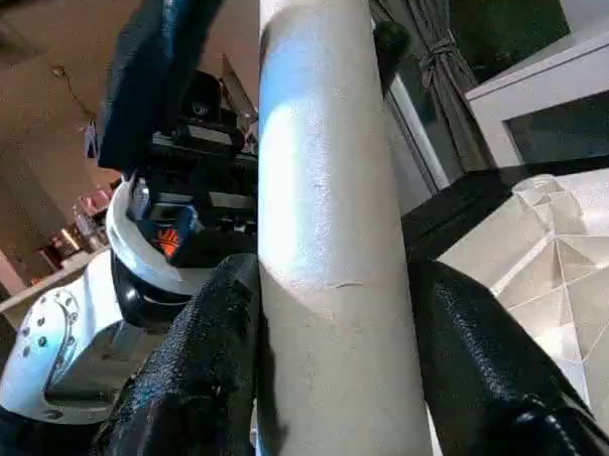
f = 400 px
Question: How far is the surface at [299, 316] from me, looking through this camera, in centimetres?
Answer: Relative to the camera, the surface at [299, 316] sits at a depth of 9.1 cm.

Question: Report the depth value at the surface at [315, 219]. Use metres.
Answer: The distance between the lens and the surface at [315, 219] is 0.098 m.

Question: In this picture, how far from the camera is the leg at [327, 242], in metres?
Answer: The z-distance from the camera to the leg at [327, 242] is 0.096 m.

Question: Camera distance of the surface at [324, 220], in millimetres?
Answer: The range from the camera to the surface at [324, 220] is 98 mm.

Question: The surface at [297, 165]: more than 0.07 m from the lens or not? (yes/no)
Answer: yes

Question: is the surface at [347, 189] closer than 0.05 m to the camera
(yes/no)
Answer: no

